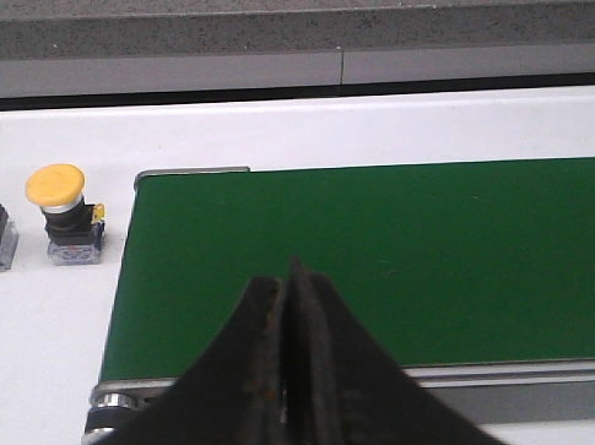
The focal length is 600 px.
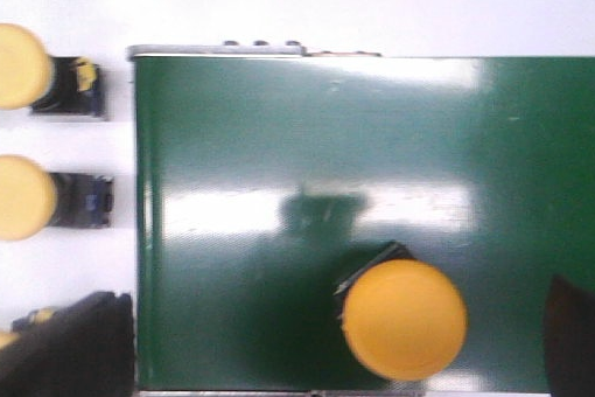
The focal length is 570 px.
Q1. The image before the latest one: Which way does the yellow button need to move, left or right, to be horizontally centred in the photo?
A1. right

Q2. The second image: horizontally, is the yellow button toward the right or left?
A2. right

